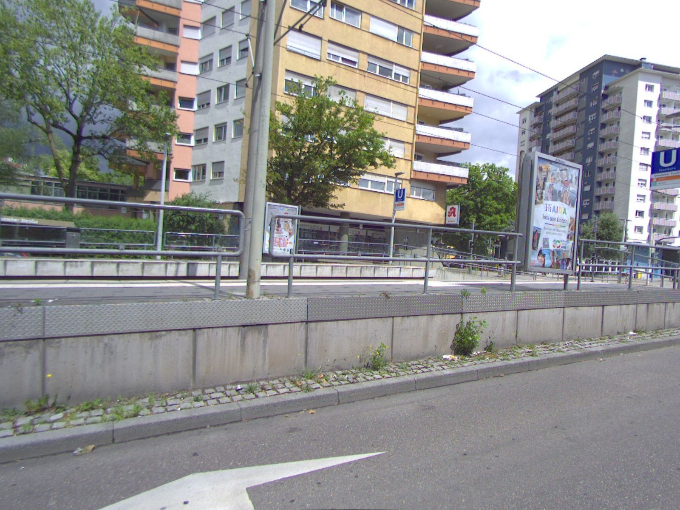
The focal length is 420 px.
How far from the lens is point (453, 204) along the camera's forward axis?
111 feet

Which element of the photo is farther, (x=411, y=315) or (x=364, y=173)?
(x=364, y=173)

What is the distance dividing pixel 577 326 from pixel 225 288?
6096 millimetres

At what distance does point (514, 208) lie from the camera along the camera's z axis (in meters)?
6.64

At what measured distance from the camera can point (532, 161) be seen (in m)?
6.76

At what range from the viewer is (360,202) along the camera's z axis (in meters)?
30.9

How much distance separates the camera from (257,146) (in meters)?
4.48

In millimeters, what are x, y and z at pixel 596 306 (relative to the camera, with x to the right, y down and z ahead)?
(4753, 922, 7603)

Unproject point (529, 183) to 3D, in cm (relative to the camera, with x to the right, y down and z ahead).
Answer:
(302, -109, 656)

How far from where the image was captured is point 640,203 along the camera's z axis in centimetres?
7490

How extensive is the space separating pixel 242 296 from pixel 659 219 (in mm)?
92392

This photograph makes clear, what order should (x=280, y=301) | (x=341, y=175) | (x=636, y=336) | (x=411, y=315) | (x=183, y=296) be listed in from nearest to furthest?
1. (x=183, y=296)
2. (x=280, y=301)
3. (x=411, y=315)
4. (x=636, y=336)
5. (x=341, y=175)

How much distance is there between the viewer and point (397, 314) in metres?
5.35

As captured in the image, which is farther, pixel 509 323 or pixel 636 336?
pixel 636 336

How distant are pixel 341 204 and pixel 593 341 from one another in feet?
68.2

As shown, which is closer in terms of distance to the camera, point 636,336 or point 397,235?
point 636,336

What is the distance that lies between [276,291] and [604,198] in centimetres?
8943

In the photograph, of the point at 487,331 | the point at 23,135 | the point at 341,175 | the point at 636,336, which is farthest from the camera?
the point at 23,135

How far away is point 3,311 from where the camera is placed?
3.43 m

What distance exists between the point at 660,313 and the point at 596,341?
3235 millimetres

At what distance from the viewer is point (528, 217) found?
6.65 meters

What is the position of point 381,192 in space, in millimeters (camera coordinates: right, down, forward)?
(3139, -4583, 31717)

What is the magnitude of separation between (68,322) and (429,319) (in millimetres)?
4044
